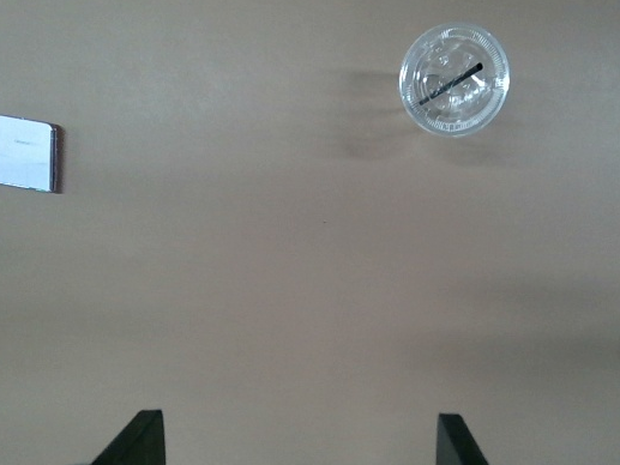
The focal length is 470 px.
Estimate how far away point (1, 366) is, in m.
0.66
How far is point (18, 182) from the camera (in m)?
0.59
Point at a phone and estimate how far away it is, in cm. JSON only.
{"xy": [28, 154], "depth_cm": 57.9}
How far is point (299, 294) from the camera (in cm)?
61.6
